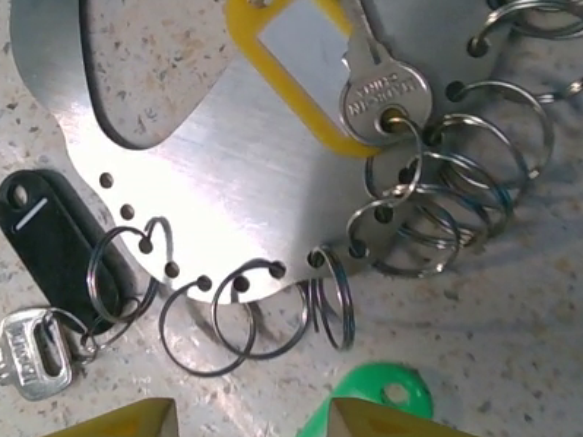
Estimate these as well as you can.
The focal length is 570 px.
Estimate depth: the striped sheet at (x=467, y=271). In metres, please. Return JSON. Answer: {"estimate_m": null}
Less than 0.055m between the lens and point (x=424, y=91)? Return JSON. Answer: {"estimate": false}
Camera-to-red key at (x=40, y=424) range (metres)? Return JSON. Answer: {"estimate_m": null}
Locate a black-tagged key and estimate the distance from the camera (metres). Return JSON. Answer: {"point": [51, 230], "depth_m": 0.143}
